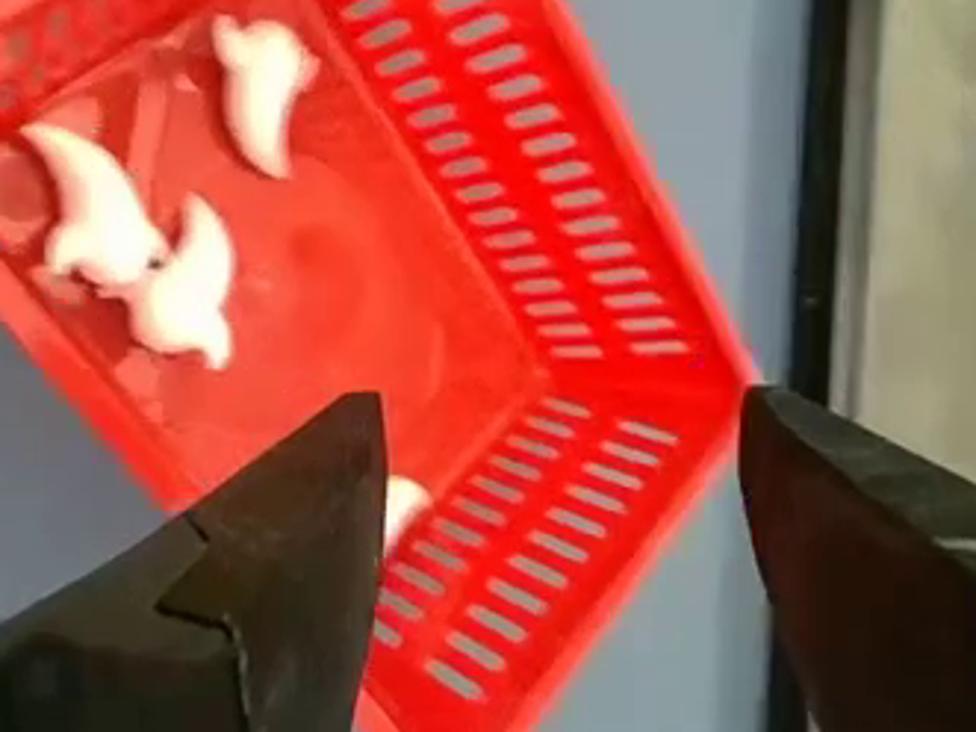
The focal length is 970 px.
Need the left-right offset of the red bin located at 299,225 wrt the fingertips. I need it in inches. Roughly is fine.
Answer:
Left by 2 in
